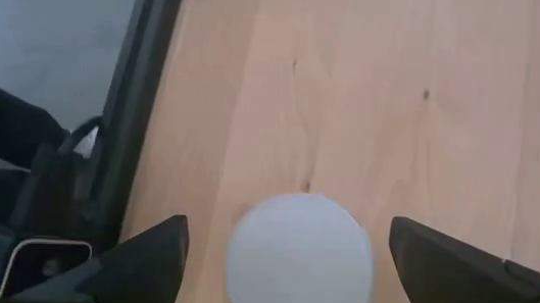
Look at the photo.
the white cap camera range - 10.0 centimetres
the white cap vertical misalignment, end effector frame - 0.4 centimetres down
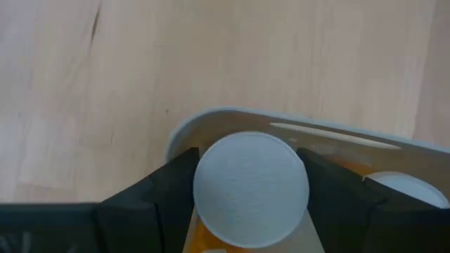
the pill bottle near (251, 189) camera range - 8.4 centimetres
